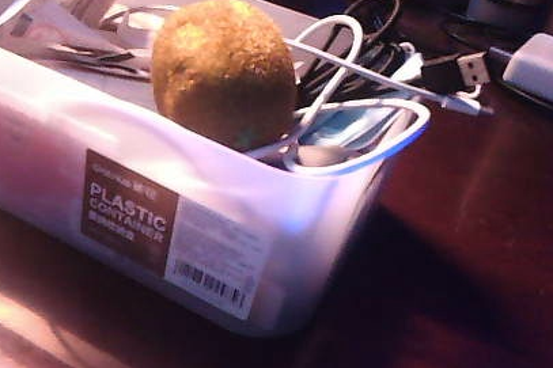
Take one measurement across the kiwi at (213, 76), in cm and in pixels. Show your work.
Physical size ≈ 5.7 cm
Edges: (152, 86), (290, 65)
Apparent size = sqrt((290 - 152)^2 + (86 - 65)^2) = 140 px
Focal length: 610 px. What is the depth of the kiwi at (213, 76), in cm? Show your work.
Depth = focal length * physical size / apparent size = 610 * 5.7 / 140 = 24.8 cm
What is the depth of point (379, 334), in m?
0.28
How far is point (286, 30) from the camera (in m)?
0.34
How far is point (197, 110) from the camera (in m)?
0.24
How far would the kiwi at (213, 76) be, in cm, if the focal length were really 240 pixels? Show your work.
Depth = focal length * physical size / apparent size = 240 * 5.7 / 140 = 9.8 cm
